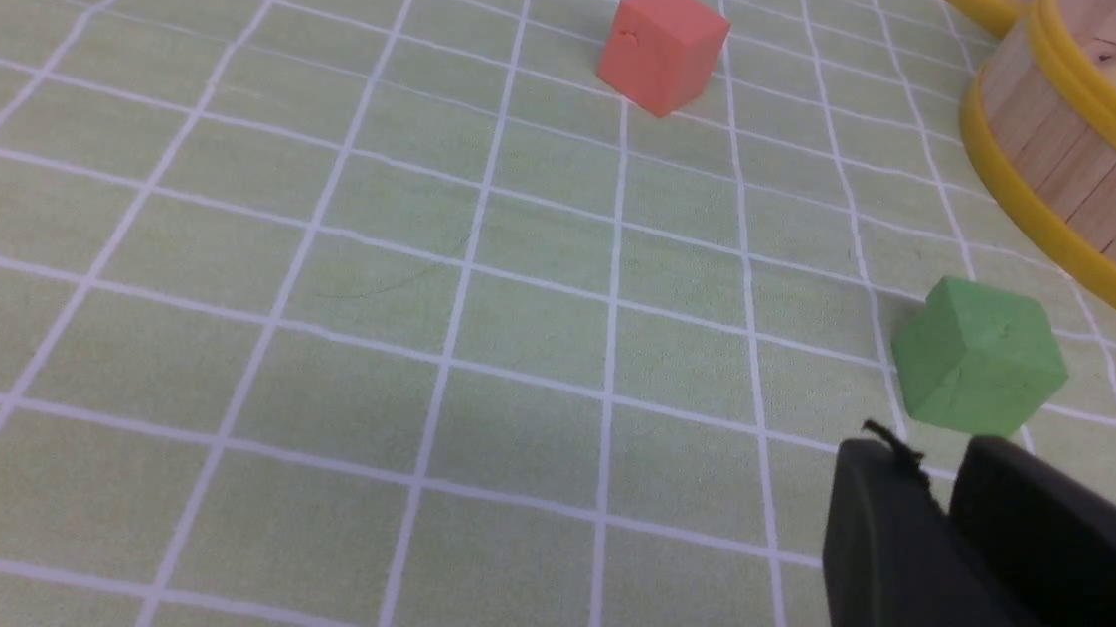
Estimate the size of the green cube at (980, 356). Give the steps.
True span ≈ 4.8 cm
Edges: (959, 432), (999, 288)
Apparent span = √((999 - 959)² + (432 - 288)²) = 149 px
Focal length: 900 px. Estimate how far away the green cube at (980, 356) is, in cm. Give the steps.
Depth = focal length × true span / apparent span = 900 × 4.8 / 149 = 29.0 cm
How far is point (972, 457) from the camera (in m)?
0.108
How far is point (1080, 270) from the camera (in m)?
0.373
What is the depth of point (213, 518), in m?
0.207
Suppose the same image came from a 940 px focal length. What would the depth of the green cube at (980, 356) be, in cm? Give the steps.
Depth = focal length × true span / apparent span = 940 × 4.8 / 149 = 30.3 cm
